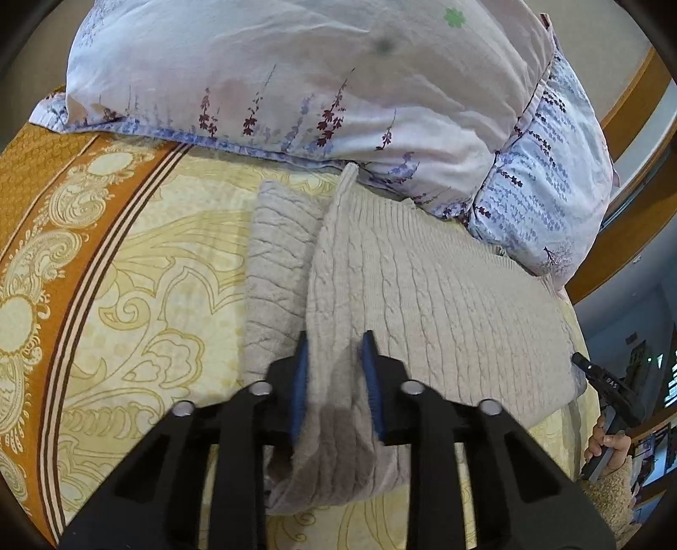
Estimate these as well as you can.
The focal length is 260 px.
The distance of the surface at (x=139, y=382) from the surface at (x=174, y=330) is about 1.4 inches.
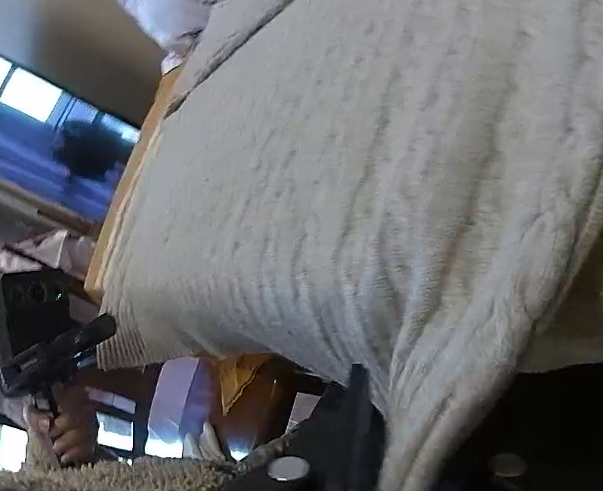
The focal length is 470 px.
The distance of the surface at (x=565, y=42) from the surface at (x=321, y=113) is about 4.0 inches.
